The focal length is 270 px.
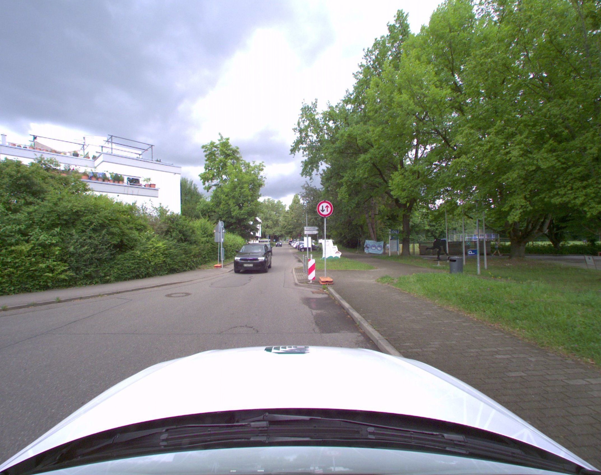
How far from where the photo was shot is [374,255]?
109 feet

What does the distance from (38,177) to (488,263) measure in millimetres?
25185

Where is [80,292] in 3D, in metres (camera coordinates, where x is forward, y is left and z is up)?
(7.98, 6.88, -1.68)

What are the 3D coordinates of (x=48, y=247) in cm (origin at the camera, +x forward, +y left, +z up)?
(826, 818, -32)

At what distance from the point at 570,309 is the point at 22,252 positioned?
1301cm

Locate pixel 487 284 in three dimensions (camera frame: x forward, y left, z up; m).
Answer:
(6.47, -4.21, -1.06)

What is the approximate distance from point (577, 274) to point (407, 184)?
896 centimetres

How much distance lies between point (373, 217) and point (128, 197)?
100ft

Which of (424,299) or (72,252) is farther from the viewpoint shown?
(72,252)

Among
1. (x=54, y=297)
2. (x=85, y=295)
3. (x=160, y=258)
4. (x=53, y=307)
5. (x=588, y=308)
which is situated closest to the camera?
(x=588, y=308)

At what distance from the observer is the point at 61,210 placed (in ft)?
28.1

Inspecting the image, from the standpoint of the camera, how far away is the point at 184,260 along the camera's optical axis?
14.4 meters

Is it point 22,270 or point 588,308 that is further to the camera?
point 22,270

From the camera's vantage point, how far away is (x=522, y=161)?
11.3m

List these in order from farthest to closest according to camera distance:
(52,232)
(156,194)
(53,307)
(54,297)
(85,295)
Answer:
1. (156,194)
2. (52,232)
3. (85,295)
4. (54,297)
5. (53,307)

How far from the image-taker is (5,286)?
24.0ft

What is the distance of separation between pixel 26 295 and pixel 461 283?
39.9 ft

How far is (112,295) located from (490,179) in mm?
16753

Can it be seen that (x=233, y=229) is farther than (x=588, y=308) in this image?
Yes

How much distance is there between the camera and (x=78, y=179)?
1083 cm

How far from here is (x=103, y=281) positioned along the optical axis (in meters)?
9.74

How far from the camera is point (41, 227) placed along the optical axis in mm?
8370

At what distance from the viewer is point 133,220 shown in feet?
39.8
